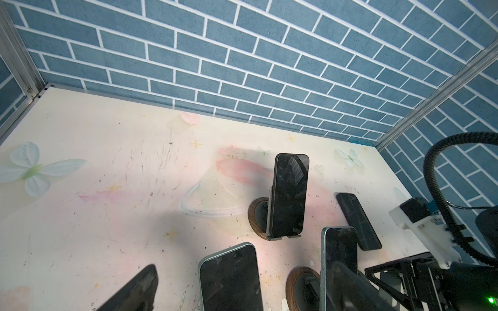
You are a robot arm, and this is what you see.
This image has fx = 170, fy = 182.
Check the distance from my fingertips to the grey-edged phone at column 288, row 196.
24.9 centimetres
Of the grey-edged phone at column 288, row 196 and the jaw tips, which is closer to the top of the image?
the grey-edged phone at column 288, row 196
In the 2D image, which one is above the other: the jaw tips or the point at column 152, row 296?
the jaw tips
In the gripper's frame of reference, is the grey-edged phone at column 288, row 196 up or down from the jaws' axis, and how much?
down by 10.0 centimetres
